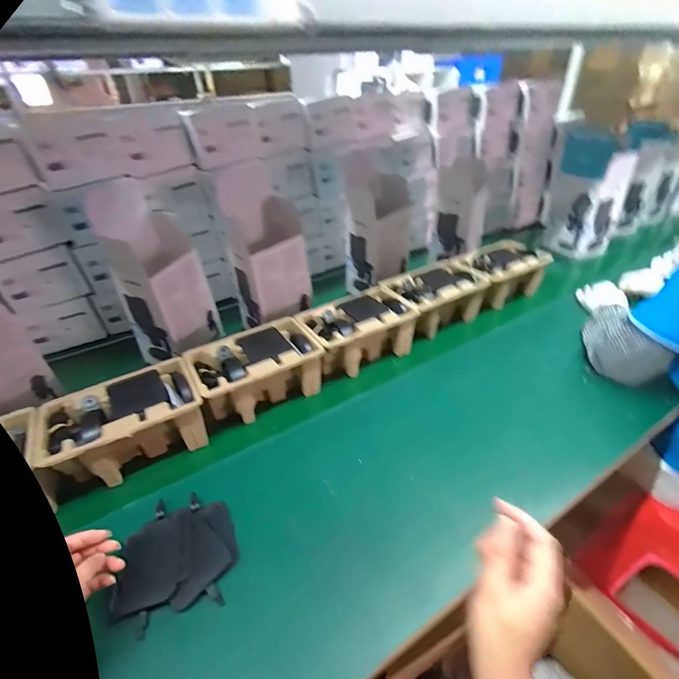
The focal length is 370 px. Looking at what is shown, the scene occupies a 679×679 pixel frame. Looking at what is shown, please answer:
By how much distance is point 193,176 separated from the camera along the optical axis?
0.854 metres

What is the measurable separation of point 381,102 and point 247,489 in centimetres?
116.1

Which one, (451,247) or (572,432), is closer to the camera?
(572,432)

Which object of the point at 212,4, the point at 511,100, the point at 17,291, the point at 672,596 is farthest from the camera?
the point at 511,100

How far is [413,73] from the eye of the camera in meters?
1.742

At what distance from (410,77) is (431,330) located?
1.533 m

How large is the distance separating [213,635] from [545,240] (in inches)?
52.57

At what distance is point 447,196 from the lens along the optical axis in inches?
39.08

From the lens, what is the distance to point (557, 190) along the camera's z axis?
1.285 meters

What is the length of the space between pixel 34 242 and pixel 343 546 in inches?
35.81

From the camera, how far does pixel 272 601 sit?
696 mm

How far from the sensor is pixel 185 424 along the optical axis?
0.596 meters

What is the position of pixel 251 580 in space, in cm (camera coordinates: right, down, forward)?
(-16.4, 44.8, 68.8)

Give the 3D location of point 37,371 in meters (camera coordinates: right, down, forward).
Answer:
(-0.555, 0.059, 0.681)

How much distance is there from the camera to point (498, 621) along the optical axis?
287 mm

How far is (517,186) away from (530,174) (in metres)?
0.111

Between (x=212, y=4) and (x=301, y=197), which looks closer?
(x=212, y=4)

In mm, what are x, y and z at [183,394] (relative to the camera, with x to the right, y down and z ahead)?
(-265, 93, 627)

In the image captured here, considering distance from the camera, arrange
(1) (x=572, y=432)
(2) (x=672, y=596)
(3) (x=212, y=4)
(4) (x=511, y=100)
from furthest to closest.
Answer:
1. (4) (x=511, y=100)
2. (2) (x=672, y=596)
3. (1) (x=572, y=432)
4. (3) (x=212, y=4)

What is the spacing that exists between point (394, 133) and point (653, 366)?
2.874 feet

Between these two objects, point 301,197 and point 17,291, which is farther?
point 301,197

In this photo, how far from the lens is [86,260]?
83.3cm

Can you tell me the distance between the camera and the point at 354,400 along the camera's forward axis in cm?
71.0
